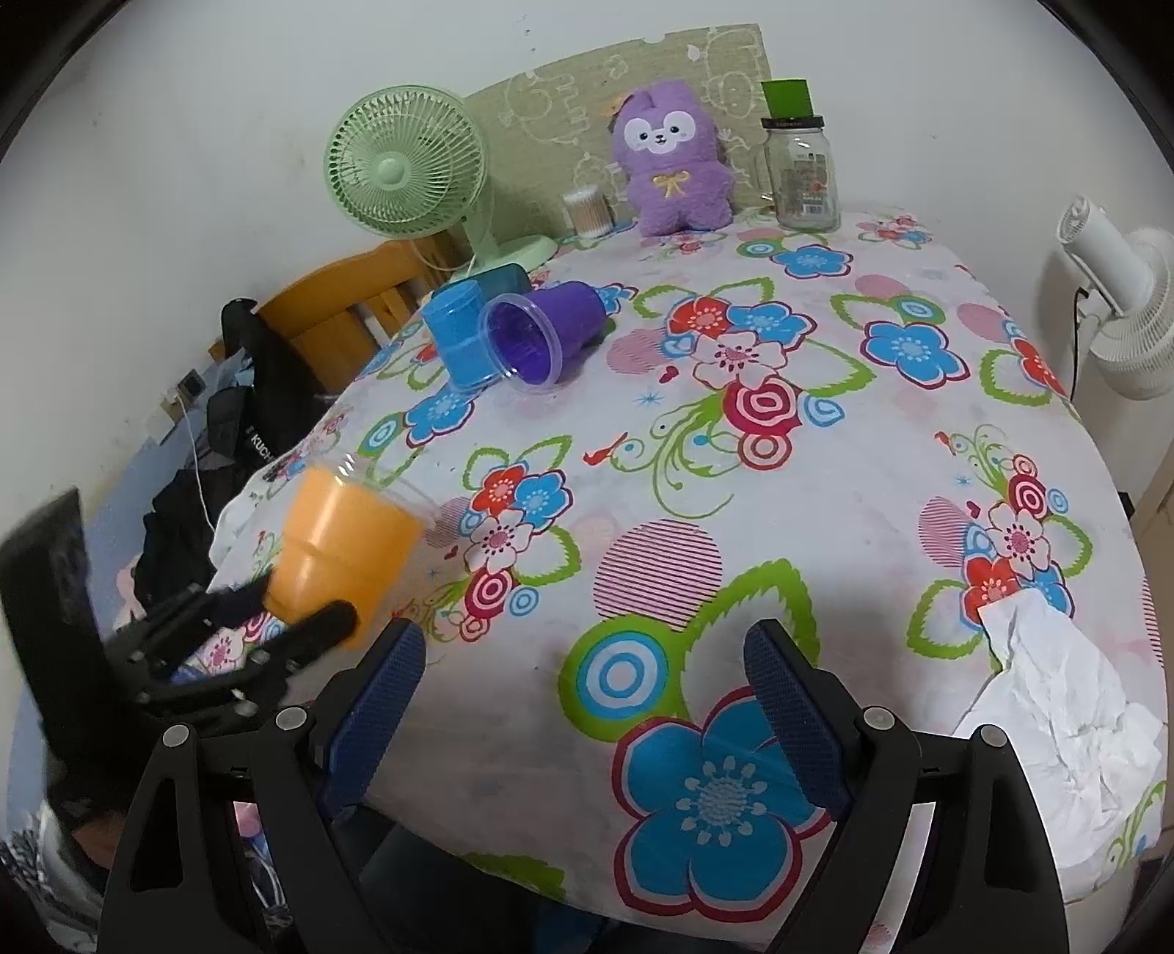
Suppose a sound pulse were emitted from the camera. Which would it hit later, the green fan or the orange cup at column 352, row 531? -> The green fan
Would a stick that only spans the distance from the camera to the orange cup at column 352, row 531 be long enough to touch the purple cup at column 569, row 323 from the camera? -> No
If a push sent the orange cup at column 352, row 531 sliding away from the purple cup at column 569, row 323, which direction would it head from the camera's viewpoint, left or right? -> Left
If the photo were read like a map with north at the top, which of the orange cup at column 352, row 531 or the green fan would be further south? -> The orange cup
